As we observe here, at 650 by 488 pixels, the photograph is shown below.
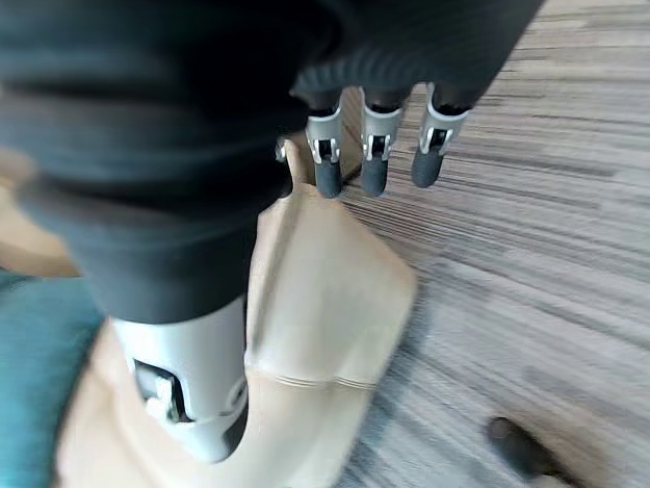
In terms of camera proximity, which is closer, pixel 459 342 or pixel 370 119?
pixel 370 119

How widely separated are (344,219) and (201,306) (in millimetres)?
379

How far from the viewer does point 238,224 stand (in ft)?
0.21

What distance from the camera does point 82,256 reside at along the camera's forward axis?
2.30 inches

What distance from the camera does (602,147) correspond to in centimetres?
64.4

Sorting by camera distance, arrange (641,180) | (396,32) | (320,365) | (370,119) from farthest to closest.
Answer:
(641,180) → (320,365) → (370,119) → (396,32)

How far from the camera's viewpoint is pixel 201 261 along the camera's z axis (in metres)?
0.06

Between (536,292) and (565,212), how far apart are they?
16.2 centimetres

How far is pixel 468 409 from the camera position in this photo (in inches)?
23.84

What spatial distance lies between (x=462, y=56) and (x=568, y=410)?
0.66 meters

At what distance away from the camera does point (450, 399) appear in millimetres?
624

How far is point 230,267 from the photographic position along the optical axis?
0.07 metres

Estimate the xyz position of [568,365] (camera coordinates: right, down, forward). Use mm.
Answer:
(405, 204, 557)

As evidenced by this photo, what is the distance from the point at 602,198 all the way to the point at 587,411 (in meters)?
0.37

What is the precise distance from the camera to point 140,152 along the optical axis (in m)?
0.05

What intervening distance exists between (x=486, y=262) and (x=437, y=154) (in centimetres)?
58.2

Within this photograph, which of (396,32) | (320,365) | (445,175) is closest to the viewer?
(396,32)

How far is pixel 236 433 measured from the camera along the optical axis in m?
0.11

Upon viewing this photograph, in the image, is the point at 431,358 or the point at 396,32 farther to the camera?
the point at 431,358

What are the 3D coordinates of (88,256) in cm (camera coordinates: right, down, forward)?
(-4.3, 0.2, 5.8)

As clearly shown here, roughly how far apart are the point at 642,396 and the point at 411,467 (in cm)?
39.0

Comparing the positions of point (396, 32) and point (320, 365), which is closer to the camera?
point (396, 32)

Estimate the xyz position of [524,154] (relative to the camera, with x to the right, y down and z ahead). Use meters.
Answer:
(0.411, -0.184, 0.707)
